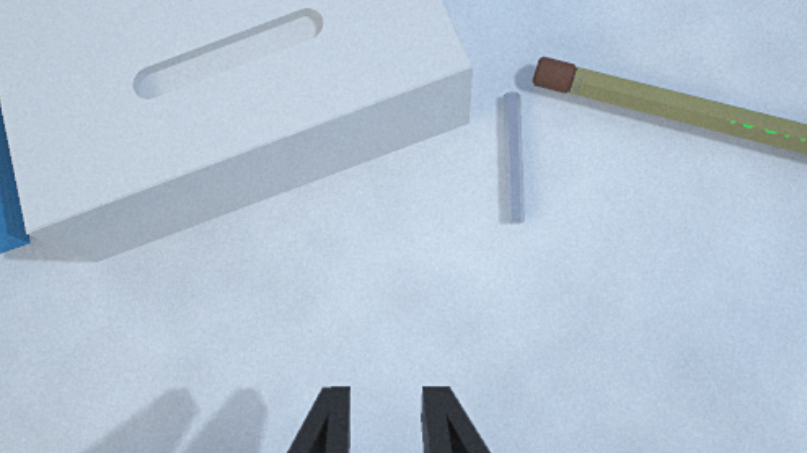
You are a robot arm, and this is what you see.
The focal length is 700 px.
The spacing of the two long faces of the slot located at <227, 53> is 9 millimetres.
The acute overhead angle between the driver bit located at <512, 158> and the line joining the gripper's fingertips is 88 degrees.
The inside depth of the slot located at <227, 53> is 4 millimetres.
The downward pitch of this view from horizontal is 75 degrees.
